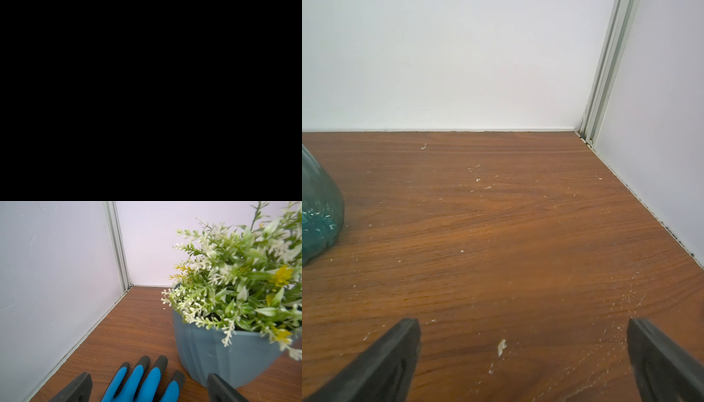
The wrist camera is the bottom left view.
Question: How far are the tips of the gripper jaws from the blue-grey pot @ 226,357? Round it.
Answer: roughly 8 centimeters

